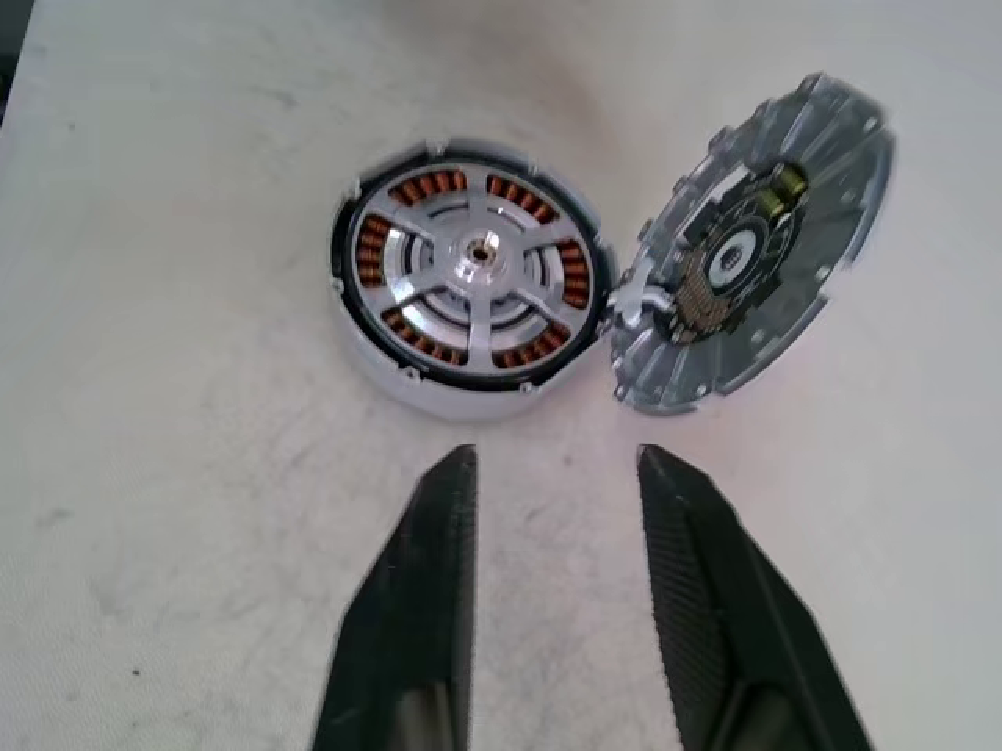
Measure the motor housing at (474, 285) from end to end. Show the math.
True span ≈ 8.9 cm
Edge pixels: (408, 151), (533, 402)
Apparent span = √((533 - 408)² + (402 - 151)²) = 280 px
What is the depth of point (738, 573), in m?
0.070
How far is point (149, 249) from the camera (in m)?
0.193
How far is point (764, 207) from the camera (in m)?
0.149
